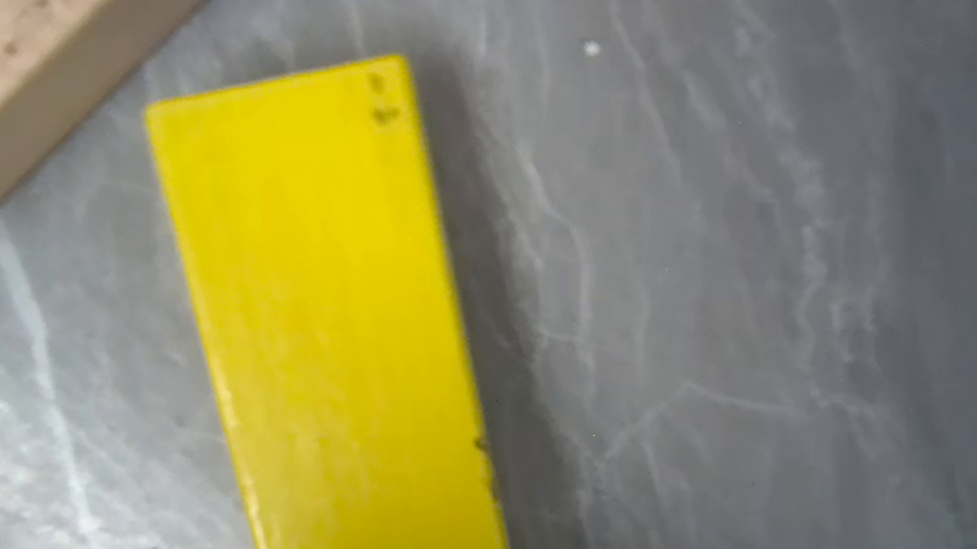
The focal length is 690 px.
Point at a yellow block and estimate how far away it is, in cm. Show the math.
Location: (292, 161)
Endpoints: (241, 491), (483, 438)
Span in pixels = sqrt((483 - 241)^2 + (491 - 438)^2) = 248 px
True span ≈ 3.0 cm
Distance = focal length * true span / span in pixels = 690 * 3.0 / 248 = 8.3 cm
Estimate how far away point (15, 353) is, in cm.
9.3
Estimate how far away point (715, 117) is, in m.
0.099
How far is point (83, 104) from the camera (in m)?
0.088
